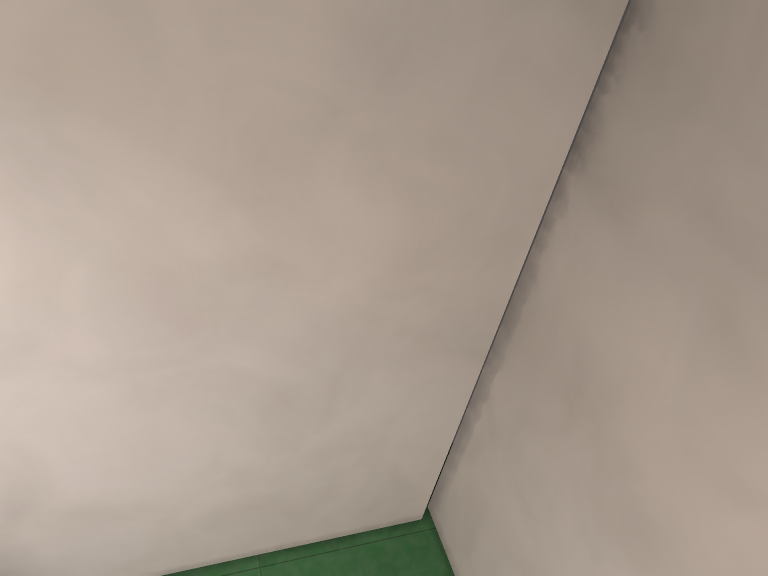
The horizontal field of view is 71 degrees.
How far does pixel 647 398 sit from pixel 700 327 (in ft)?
0.723

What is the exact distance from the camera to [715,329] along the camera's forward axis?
3.439ft

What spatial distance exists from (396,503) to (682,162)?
5.506 feet

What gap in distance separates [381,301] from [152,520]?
1.089m

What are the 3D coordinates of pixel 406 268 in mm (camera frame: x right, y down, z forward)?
(59, -51, 1423)

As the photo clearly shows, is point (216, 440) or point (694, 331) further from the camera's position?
point (216, 440)

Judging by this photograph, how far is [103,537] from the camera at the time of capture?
1750 millimetres

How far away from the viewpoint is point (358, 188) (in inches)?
48.34

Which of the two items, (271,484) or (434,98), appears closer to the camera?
(434,98)

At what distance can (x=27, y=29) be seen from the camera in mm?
862

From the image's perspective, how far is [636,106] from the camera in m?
1.200

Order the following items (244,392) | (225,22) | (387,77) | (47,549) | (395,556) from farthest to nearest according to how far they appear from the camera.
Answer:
(395,556), (47,549), (244,392), (387,77), (225,22)

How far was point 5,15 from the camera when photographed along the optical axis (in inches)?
33.16

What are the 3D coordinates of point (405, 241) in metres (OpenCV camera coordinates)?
(0.054, -0.118, 1.366)

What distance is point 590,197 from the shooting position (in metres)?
1.350

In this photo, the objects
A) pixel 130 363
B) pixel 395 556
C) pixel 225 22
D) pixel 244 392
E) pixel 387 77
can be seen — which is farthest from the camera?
pixel 395 556

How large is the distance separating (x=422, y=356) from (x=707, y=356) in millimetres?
799

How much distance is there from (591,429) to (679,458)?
0.265 m

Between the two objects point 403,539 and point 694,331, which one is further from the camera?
point 403,539

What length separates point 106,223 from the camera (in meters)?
1.100

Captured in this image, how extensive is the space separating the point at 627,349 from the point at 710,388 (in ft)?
0.714

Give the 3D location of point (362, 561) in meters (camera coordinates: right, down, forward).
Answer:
(-0.086, 1.099, 2.171)

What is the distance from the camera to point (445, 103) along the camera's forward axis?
116.2cm
